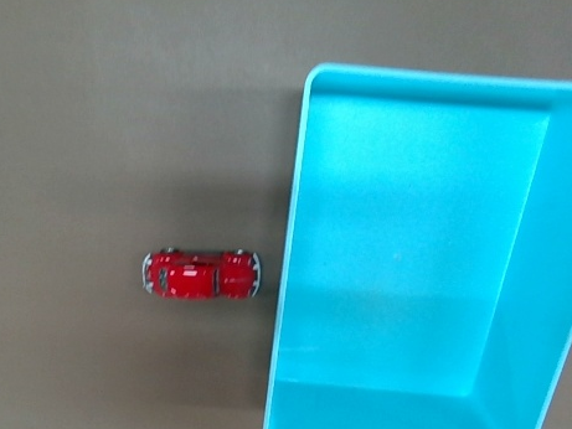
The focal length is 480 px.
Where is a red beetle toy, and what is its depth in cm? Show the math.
Location: (174, 274)
Endpoints: (143, 273), (259, 275)
Span in the image = √((259 - 143)² + (275 - 273)²) = 116 px
True span ≈ 11.3 cm
Depth = focal length × true span / span in the image = 480 × 11.3 / 116 = 46.8 cm
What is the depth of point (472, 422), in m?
0.483
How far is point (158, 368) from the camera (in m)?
0.527
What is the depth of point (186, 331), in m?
0.510
